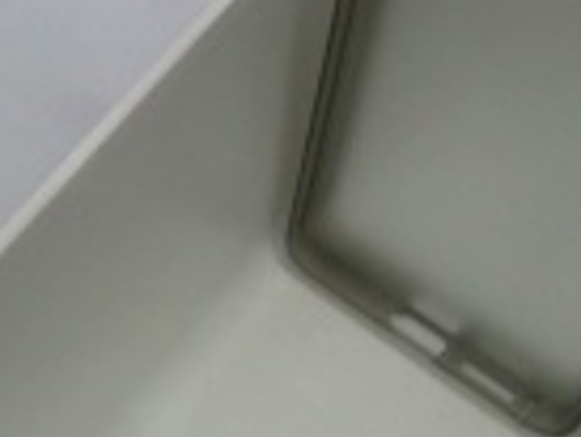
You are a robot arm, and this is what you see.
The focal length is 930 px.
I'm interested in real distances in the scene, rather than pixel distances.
The estimated distance from point (x=434, y=116) to point (x=515, y=243) is 0.032 meters.
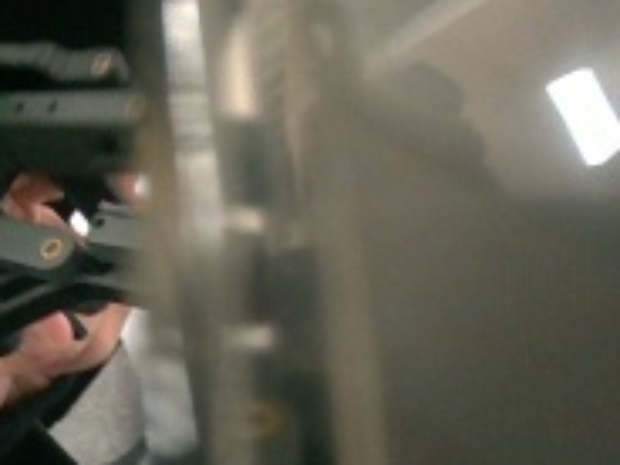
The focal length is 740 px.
The estimated distance from point (x=72, y=284) to point (x=112, y=136) is 0.044 meters.
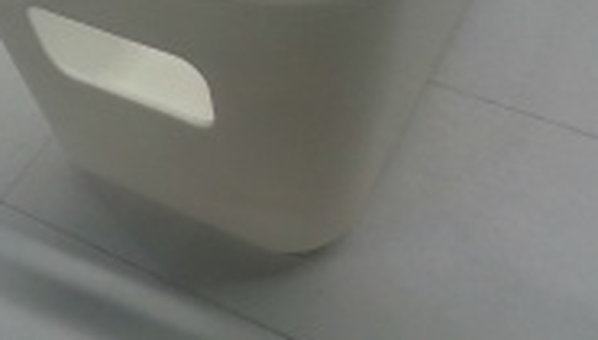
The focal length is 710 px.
The estimated distance from point (x=353, y=105) to point (x=244, y=205) is 0.045 meters.
